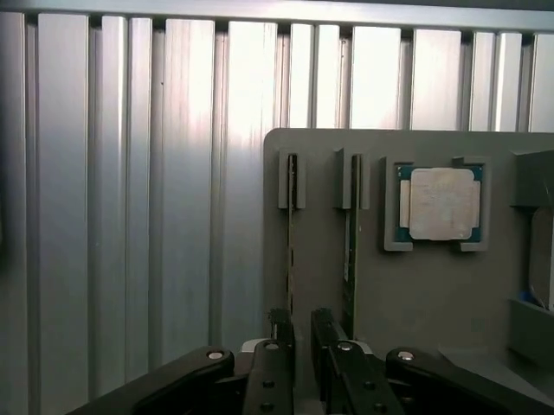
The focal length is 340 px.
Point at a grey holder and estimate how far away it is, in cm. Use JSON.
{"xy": [415, 293], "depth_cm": 21.8}
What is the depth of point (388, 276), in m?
0.217
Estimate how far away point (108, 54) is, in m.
0.214
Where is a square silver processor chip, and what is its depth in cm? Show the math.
Location: (444, 203)
Edge pixels: (443, 239), (445, 167)
Size in pixels = √((445 - 443)² + (239 - 167)²) = 72 px
True size ≈ 4.3 cm
Depth = focal length · true size / size in pixels = 340 · 4.3 / 72 = 20.3 cm
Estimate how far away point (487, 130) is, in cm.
22.2
